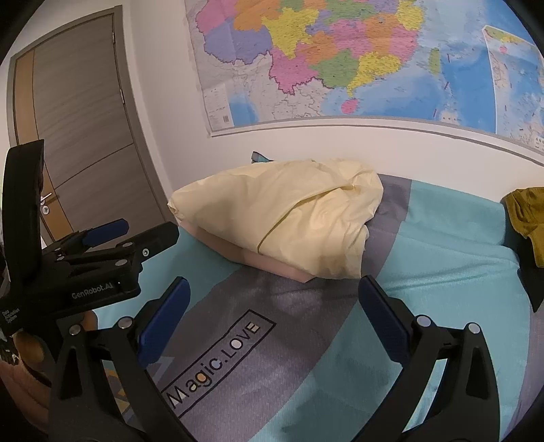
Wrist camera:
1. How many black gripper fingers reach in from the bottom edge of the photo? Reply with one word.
Two
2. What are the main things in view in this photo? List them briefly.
Beige cloth, table, colourful wall map, door, black gripper
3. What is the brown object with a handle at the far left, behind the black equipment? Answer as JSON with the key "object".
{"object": "door"}
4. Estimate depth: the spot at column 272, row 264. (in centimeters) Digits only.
25.2
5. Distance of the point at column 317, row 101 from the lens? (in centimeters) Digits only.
36.7
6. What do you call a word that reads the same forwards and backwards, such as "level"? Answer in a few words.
A palindrome
